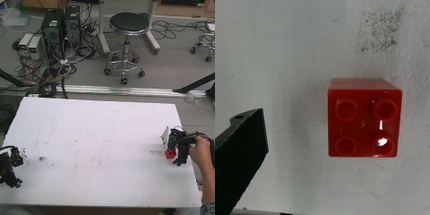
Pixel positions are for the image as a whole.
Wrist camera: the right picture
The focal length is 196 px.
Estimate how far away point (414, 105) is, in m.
0.122
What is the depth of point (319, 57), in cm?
11.5
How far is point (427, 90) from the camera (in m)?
0.119
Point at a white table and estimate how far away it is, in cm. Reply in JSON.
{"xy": [238, 54], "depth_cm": 11.5}
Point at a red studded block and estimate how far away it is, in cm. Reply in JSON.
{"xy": [365, 119], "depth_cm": 8.1}
